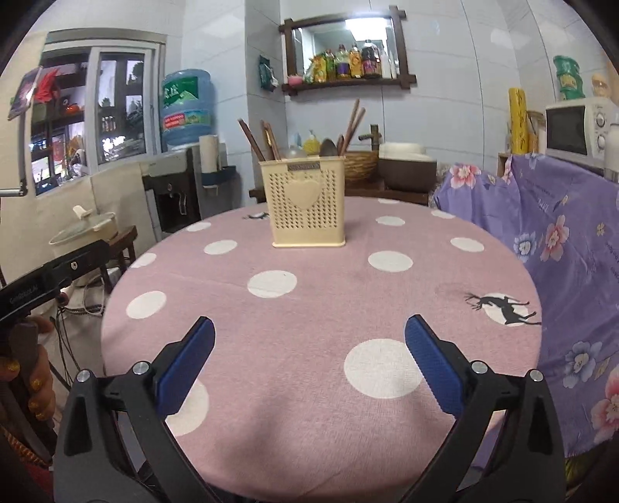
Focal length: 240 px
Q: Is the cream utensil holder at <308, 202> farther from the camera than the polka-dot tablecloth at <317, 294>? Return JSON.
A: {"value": true}
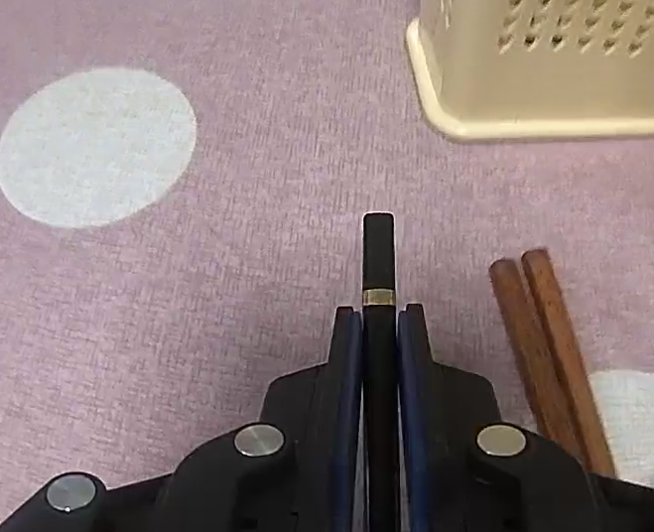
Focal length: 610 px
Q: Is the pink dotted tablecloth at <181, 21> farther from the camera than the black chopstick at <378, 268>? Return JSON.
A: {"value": true}
